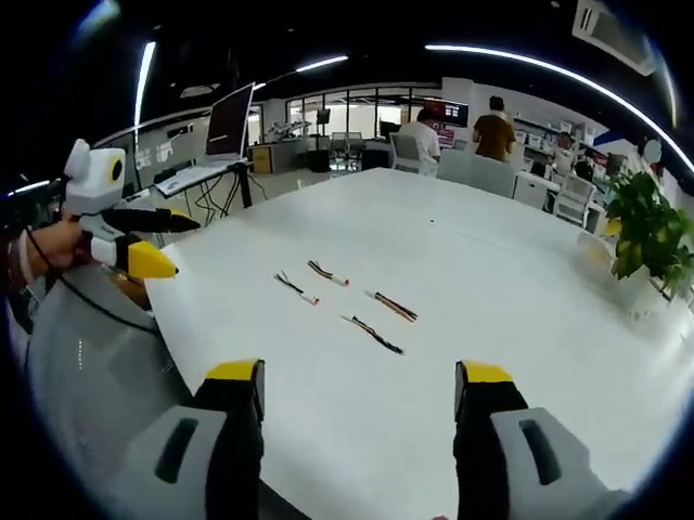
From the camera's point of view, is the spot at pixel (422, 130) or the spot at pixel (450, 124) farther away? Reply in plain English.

Of the two, the spot at pixel (450, 124) and the spot at pixel (422, 130), the farther is the spot at pixel (450, 124).

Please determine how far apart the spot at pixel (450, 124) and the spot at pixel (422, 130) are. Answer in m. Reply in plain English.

Between the spot at pixel (450, 124) and the spot at pixel (422, 130), the distance is 0.94 meters.

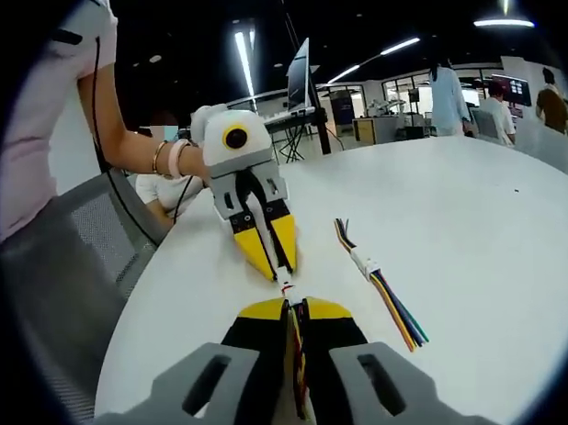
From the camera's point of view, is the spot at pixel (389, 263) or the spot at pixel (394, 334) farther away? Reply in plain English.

Of the two, the spot at pixel (394, 334) and the spot at pixel (389, 263), the farther is the spot at pixel (389, 263).

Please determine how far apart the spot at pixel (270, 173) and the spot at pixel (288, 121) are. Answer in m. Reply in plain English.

Between the spot at pixel (270, 173) and the spot at pixel (288, 121), the distance is 0.41 meters.

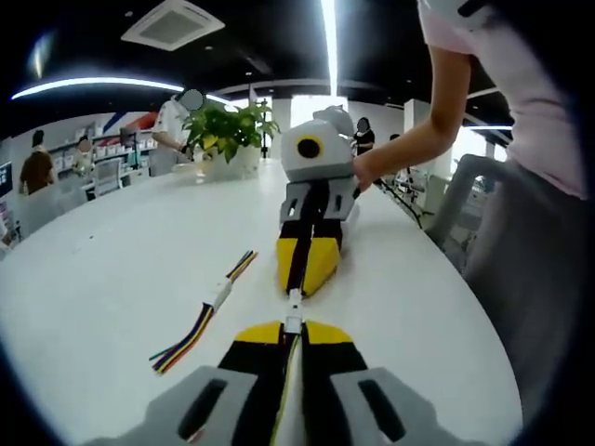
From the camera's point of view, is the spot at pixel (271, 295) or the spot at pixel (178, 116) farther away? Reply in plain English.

Of the two, the spot at pixel (178, 116) and the spot at pixel (271, 295), the farther is the spot at pixel (178, 116).

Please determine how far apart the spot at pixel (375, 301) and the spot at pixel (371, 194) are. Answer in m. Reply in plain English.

Between the spot at pixel (375, 301) and the spot at pixel (371, 194), the distance is 0.44 meters.

